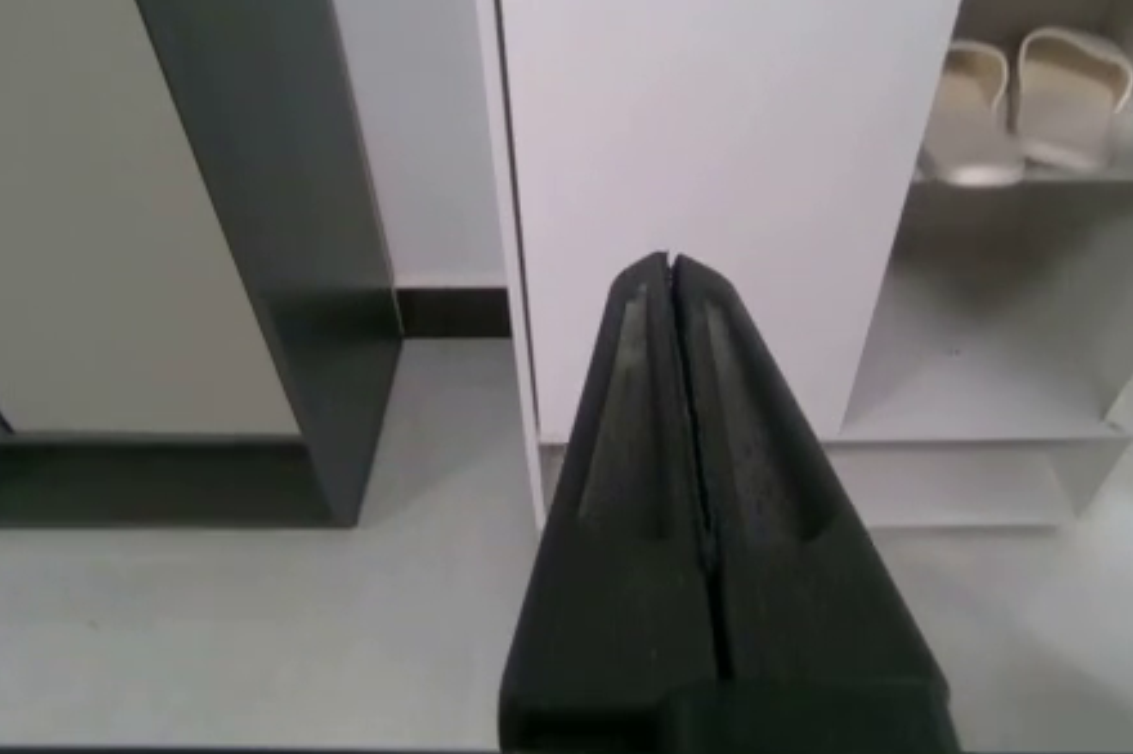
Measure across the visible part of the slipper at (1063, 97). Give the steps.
Real span: about 6.8 cm
Endpoints: (1018, 86), (1115, 110)
Span in pixels = sqrt((1115 - 1018)^2 + (110 - 86)^2) = 100 px
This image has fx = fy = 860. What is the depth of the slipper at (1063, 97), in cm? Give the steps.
Depth = focal length * real span / span in pixels = 860 * 6.8 / 100 = 58.5 cm
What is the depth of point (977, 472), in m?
0.789
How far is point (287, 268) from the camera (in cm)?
62.7
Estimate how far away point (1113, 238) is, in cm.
68.1
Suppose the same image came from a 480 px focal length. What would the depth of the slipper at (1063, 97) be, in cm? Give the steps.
Depth = focal length * real span / span in pixels = 480 * 6.8 / 100 = 32.6 cm
